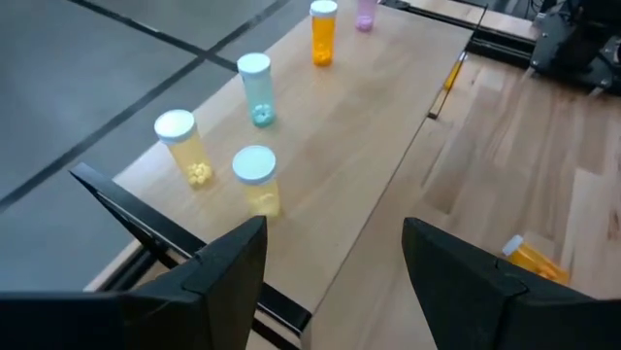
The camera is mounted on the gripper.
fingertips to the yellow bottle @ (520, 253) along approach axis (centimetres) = 21
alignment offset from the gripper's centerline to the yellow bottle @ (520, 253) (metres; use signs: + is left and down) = (-0.23, 0.15)
